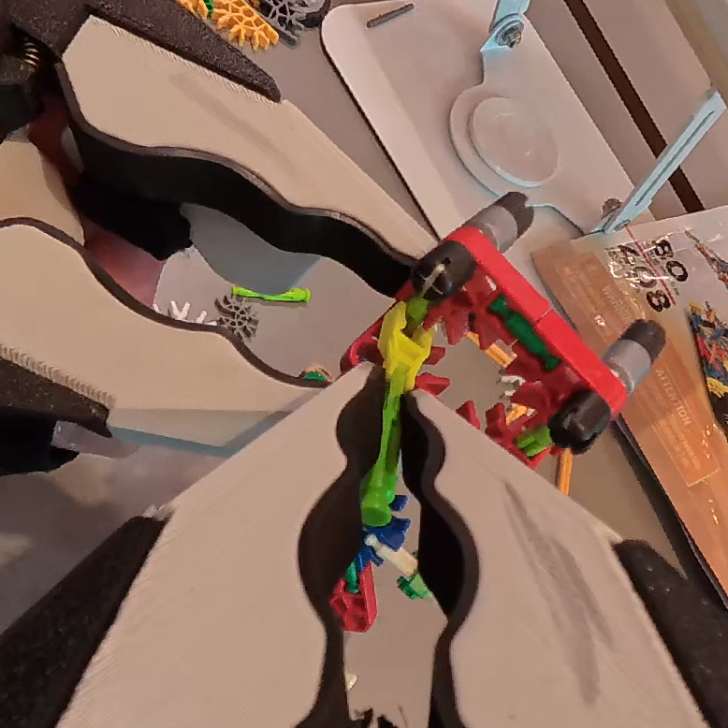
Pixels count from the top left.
Measured from the camera, point (653,689) is 70 millimetres away.
Measured from the camera, the yellow connector at (404,342) is 150 millimetres away.
Measured from the camera, point (356,177) is 164 millimetres away.
Measured from the camera, point (404,612) is 324 millimetres away.
Measured from the camera, point (181,205) is 183 millimetres away.
Measured from the camera, point (456,217) is 436 millimetres away.
